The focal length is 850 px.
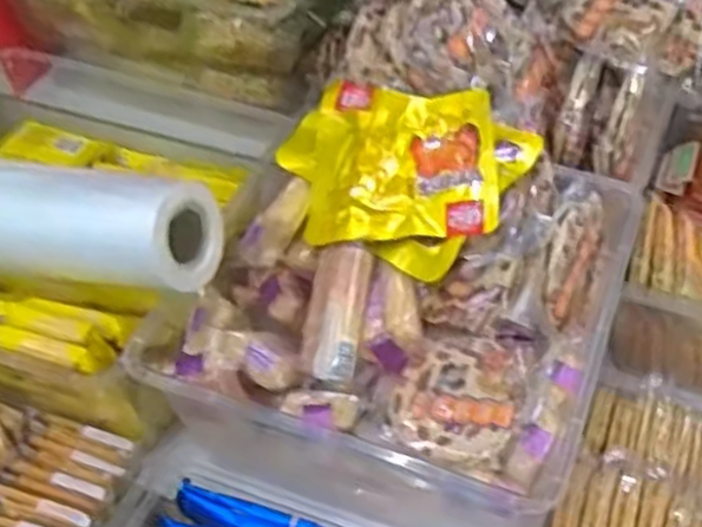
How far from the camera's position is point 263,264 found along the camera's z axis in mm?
631

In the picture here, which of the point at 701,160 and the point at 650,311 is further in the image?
the point at 701,160

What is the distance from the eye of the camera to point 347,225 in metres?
0.61

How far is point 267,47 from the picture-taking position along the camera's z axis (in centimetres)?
73.8

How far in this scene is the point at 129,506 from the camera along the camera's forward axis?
1.937 feet

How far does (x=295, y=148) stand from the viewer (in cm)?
65.7

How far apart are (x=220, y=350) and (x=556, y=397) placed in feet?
0.77

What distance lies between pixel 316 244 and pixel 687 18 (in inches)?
15.00

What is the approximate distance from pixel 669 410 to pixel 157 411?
43.0 cm

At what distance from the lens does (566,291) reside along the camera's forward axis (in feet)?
1.89

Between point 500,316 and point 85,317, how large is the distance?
28.5 centimetres

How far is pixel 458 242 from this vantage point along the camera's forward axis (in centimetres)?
58.9

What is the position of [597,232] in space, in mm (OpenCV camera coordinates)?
(181, -23, 612)

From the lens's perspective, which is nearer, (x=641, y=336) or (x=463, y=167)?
(x=463, y=167)

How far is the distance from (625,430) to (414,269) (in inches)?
10.15

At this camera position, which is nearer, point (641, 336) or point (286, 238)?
point (286, 238)

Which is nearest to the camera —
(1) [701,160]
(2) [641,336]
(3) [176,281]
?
(3) [176,281]

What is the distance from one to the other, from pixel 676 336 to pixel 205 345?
43.5 cm

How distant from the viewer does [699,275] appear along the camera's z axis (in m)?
0.77

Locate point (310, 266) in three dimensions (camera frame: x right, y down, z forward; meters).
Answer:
(-0.029, 0.003, 0.635)

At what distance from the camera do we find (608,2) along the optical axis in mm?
731

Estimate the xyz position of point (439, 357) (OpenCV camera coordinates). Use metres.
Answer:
(0.061, 0.065, 0.578)

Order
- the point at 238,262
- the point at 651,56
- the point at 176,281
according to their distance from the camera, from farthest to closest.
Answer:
the point at 651,56
the point at 238,262
the point at 176,281
